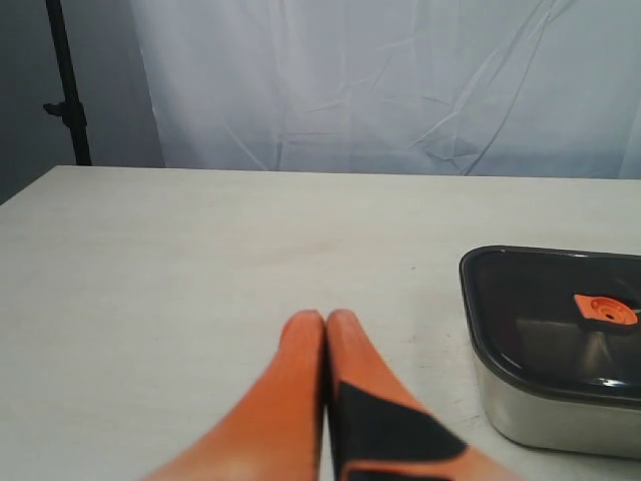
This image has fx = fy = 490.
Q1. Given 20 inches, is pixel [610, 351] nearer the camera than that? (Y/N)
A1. Y.

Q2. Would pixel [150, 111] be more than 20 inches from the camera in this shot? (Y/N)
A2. Y.

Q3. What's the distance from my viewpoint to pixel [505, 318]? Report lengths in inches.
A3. 12.8 inches.

